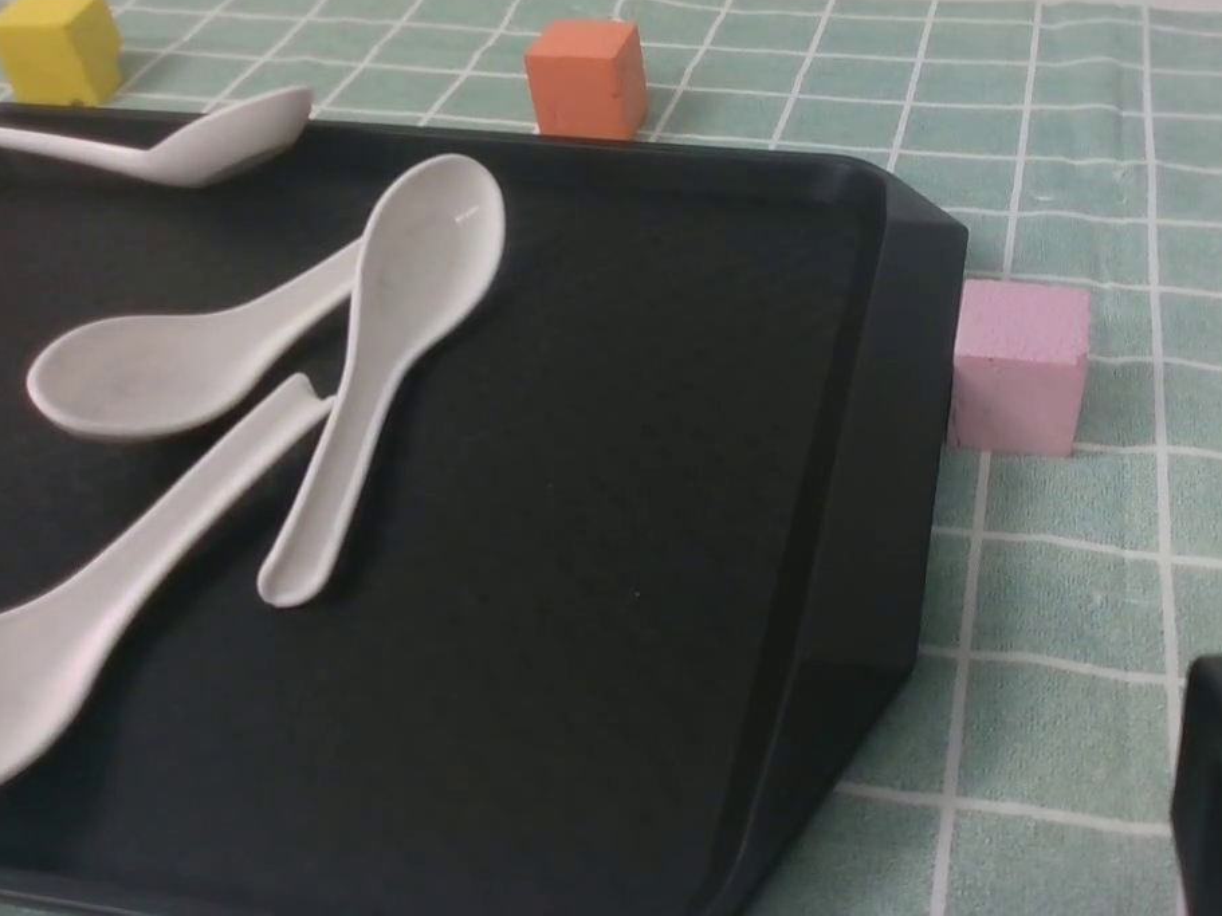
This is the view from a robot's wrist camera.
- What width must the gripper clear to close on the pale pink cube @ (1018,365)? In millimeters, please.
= 34
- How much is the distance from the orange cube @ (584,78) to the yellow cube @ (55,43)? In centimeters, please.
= 22.0
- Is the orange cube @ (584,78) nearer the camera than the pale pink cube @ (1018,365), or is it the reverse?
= pale pink cube
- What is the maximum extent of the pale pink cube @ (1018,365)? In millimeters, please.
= 48
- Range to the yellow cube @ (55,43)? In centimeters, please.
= 48.4
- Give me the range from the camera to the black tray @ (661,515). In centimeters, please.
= 32.0
